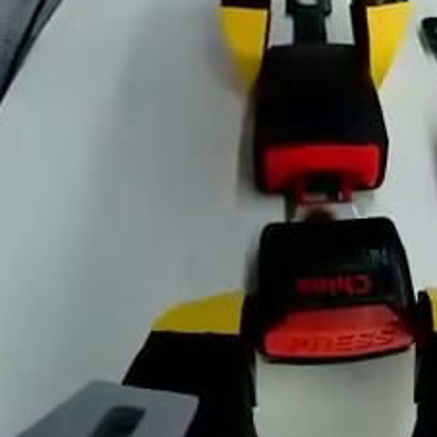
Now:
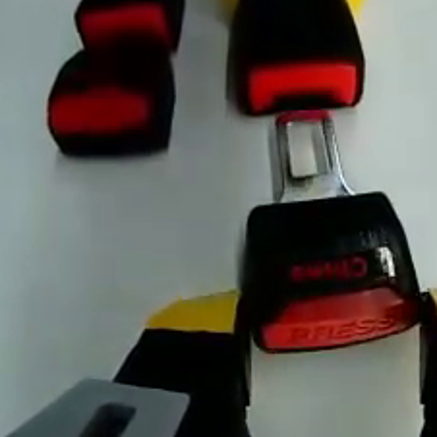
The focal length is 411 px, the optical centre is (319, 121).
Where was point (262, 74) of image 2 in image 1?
moved
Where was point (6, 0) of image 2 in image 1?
[101, 70]
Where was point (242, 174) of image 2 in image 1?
out of view
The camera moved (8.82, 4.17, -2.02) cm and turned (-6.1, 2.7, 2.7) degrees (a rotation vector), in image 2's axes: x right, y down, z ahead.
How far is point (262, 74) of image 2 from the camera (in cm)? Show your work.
In image 1: it moved, so can't triangulate
Depth by eye ≈ 15.8 cm
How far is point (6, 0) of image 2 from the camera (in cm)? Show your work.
In image 1: (101, 70)
Lens distortion: too large to triangulate
Depth by eye ≈ 22.6 cm
